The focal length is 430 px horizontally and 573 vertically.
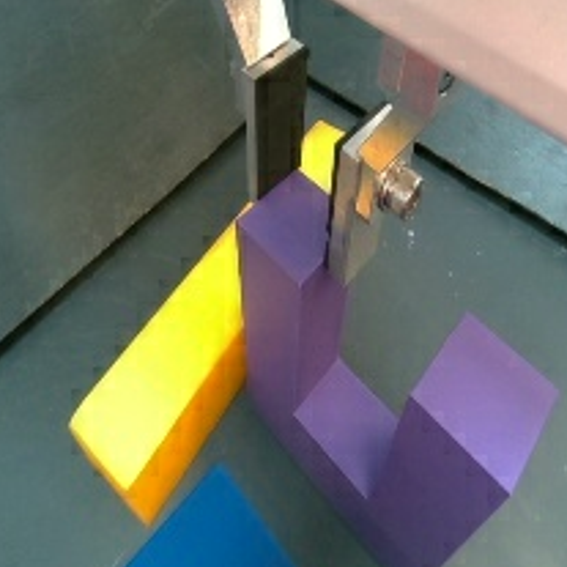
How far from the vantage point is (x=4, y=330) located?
0.229m

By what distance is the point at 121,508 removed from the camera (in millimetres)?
196

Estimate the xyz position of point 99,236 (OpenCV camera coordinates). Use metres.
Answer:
(-0.112, -0.021, 0.261)

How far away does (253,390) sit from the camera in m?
0.216

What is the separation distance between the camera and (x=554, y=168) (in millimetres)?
282

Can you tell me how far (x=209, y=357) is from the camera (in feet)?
0.634

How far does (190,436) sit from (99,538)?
0.172 feet

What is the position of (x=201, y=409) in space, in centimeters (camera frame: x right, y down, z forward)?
(-3.8, 4.4, 19.6)

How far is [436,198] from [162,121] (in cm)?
19.2

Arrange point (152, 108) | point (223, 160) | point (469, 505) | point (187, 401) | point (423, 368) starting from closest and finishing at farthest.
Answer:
point (469, 505) < point (187, 401) < point (423, 368) < point (152, 108) < point (223, 160)

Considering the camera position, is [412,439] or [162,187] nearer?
[412,439]

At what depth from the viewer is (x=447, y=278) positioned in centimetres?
26.8

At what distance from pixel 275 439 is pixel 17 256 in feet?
0.524

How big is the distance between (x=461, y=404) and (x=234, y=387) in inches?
4.84

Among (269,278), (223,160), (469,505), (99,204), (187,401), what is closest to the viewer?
(469,505)

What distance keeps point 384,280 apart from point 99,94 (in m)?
0.194

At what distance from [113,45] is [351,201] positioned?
21.4 centimetres

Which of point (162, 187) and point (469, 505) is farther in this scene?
point (162, 187)

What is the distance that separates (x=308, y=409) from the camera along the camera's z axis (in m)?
0.199

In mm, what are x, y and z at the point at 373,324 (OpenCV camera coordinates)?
(53, 18, 249)

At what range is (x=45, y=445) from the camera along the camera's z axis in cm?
21.0

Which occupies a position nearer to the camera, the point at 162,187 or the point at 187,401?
the point at 187,401

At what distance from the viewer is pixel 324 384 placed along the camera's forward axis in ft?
0.677
